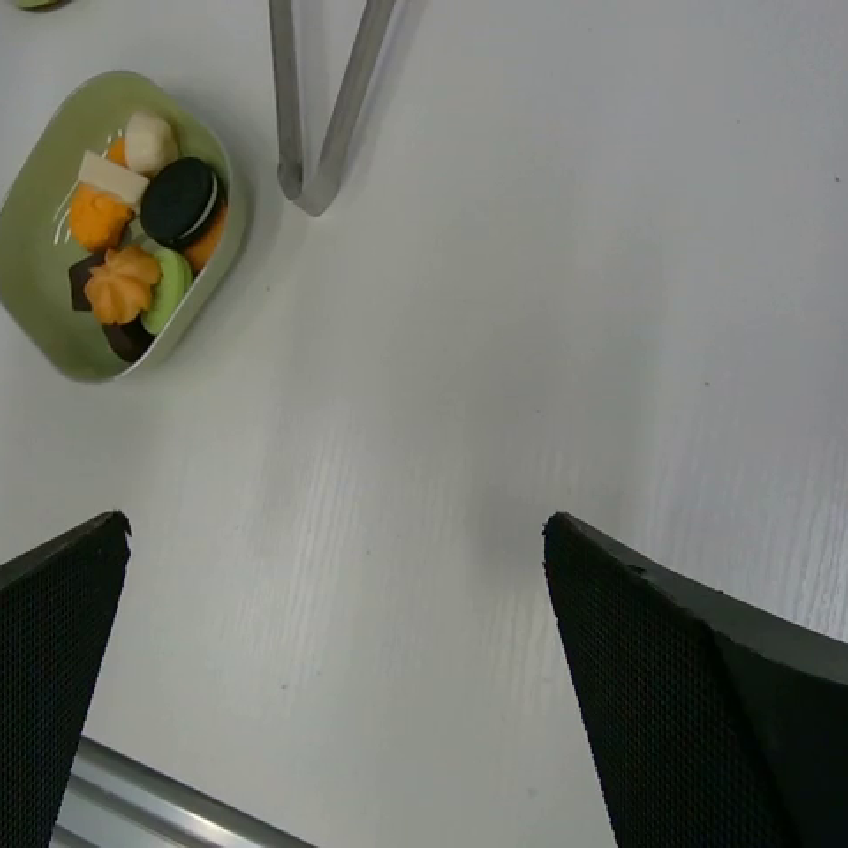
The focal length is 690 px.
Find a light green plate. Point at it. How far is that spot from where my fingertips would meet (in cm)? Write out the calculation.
Where the fingertips would meet: pixel (330, 524), depth ≈ 14.9 cm
Light green plate: pixel (36, 248), depth ≈ 39.6 cm
Ahead = object depth - fingertip depth = 39.6 - 14.9 = 24.7 cm
Right of the fingertips ≈ -17.6 cm
Down from the fingertips ≈ -12.5 cm
Distance = √(ahead² + right² + down²) = √(24.7² + (-17.6)² + (-12.5)²) = 32.8 cm
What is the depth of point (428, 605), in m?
0.296
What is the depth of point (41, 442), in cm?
40.2
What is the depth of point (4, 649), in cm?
9.7
